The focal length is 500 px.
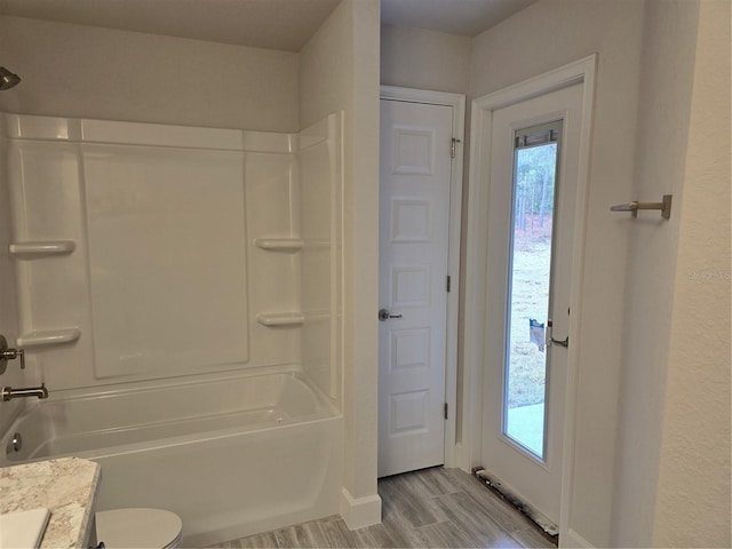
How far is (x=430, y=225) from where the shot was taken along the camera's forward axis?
9.30 ft

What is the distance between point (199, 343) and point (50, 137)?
131cm

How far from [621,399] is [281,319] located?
1857 mm

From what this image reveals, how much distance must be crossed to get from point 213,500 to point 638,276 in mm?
2016

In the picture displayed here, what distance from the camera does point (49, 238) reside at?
2531mm

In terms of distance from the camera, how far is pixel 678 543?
28.9 inches

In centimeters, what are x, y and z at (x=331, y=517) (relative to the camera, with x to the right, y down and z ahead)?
(-18, 123, 250)

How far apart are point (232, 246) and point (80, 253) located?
78 cm

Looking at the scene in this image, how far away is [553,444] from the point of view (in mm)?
2391

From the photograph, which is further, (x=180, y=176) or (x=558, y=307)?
(x=180, y=176)

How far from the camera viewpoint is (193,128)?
2746mm

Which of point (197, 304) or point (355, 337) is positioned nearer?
point (355, 337)

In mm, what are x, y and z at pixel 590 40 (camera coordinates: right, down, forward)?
(909, -946, 2006)

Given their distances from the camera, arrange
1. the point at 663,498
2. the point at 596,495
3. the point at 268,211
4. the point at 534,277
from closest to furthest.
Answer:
the point at 663,498, the point at 596,495, the point at 534,277, the point at 268,211

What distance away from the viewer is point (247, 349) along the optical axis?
3.00 metres

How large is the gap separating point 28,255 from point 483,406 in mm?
2569

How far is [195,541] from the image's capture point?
2.24 metres

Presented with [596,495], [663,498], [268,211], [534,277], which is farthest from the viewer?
[268,211]

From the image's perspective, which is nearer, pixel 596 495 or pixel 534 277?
pixel 596 495

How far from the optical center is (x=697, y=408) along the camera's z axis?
0.69 metres

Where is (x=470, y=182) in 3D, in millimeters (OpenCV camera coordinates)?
(593, -522, 2811)

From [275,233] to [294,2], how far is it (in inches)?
49.2

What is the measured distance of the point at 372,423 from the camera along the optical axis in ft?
7.98
